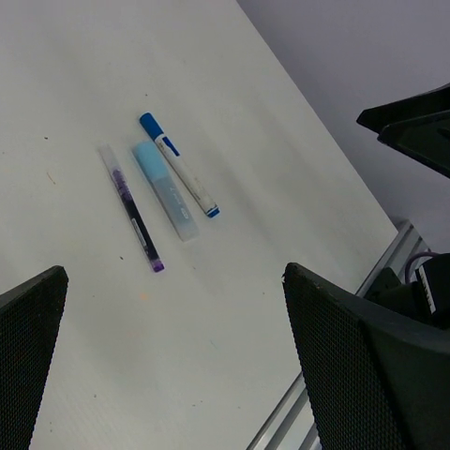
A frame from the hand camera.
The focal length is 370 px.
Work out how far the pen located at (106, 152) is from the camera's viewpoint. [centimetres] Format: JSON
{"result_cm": 38.8}
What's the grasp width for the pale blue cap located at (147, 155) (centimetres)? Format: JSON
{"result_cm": 2.5}
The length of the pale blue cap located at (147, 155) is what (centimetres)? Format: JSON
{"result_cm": 4.6}
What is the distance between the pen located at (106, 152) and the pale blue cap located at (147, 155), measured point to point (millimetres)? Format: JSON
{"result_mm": 44}
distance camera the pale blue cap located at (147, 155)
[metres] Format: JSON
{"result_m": 0.401}
